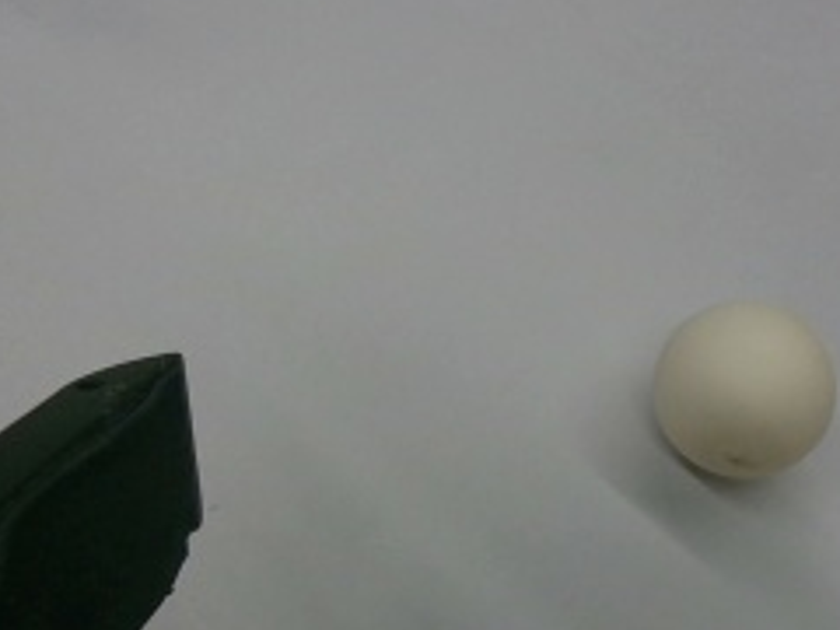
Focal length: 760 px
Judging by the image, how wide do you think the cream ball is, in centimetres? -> 3.9 cm
